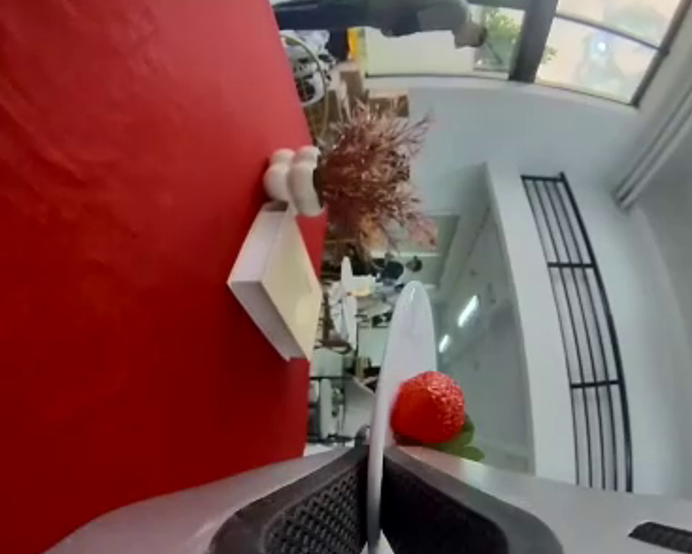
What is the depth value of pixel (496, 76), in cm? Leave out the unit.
292.4
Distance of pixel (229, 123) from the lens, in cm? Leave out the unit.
32.9
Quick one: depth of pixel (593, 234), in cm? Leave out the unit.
317.3
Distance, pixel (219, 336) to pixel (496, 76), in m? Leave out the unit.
4.179
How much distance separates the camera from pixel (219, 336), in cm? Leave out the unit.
31.3
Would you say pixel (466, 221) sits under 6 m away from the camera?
yep
